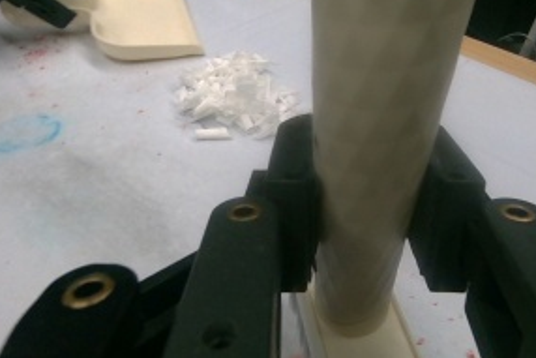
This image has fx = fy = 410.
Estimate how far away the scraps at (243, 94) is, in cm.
37.2
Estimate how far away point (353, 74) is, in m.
0.065
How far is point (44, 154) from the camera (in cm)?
30.3
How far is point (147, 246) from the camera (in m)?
0.252
